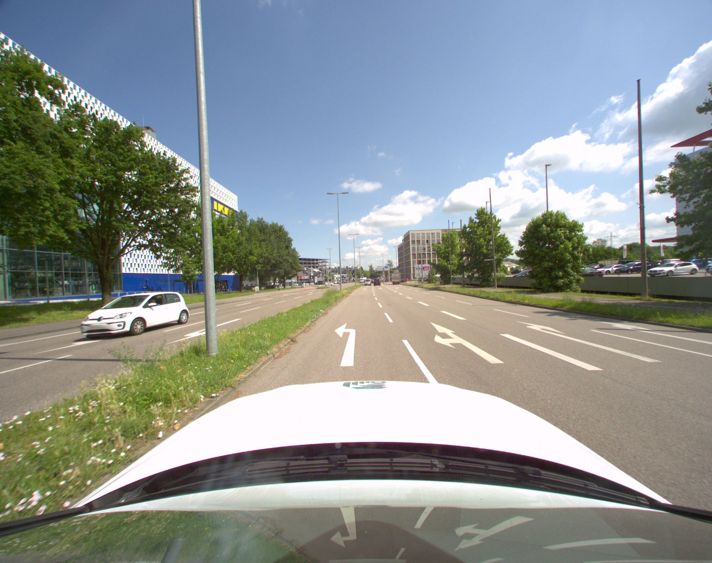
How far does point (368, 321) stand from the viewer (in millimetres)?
10182

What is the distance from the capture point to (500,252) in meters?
33.7

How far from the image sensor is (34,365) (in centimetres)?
585

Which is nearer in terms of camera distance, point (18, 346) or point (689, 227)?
point (18, 346)

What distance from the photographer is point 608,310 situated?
35.2 ft

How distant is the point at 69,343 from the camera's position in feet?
28.6

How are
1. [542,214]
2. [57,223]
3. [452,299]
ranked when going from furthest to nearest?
[542,214] > [452,299] > [57,223]

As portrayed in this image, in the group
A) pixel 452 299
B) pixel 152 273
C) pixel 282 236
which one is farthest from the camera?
pixel 282 236

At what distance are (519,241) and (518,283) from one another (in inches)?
642

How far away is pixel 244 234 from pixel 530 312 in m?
50.7

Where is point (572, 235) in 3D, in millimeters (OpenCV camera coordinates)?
(16577, -3407, 20862)

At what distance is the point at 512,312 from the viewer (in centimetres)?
1242

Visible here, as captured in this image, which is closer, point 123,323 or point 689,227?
point 123,323

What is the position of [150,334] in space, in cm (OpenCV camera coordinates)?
(-741, 190, 937)

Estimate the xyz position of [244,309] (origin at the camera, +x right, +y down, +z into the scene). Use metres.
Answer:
(-8.16, 2.02, 18.59)

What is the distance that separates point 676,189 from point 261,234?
2254 inches

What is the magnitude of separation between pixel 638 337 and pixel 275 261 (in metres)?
64.7

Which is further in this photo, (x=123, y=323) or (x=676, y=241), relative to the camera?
(x=676, y=241)

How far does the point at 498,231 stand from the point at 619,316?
27358 mm

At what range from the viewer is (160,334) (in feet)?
30.3

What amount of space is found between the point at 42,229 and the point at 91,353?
11766mm

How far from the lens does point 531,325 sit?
8835 millimetres

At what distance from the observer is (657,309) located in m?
9.78
